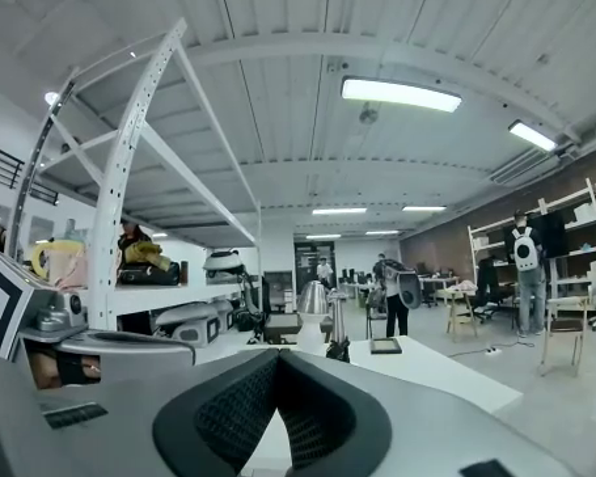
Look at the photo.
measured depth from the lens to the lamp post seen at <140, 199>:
Lamp post not visible.
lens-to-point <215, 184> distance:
1.52 m.
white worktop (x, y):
<427, 370>
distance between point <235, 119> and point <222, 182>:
1.10 m.
